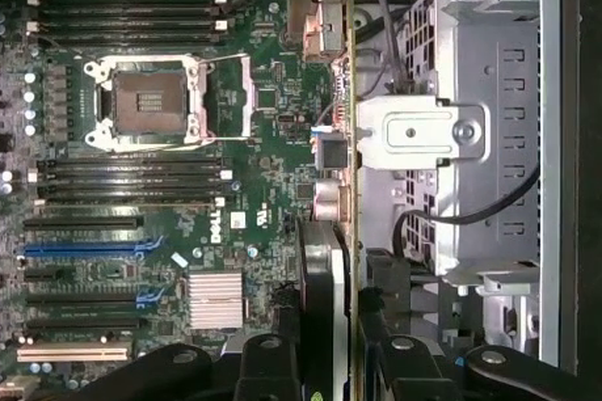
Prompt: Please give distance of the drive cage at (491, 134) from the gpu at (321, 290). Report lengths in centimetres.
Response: 24.0 centimetres

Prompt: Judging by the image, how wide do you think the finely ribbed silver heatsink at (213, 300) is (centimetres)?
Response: 4.3 centimetres

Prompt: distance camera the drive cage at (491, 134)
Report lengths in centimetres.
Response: 33.8 centimetres

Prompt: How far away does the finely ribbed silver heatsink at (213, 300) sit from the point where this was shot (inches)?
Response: 16.1 inches

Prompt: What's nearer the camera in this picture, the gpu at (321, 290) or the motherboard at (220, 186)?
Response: the gpu

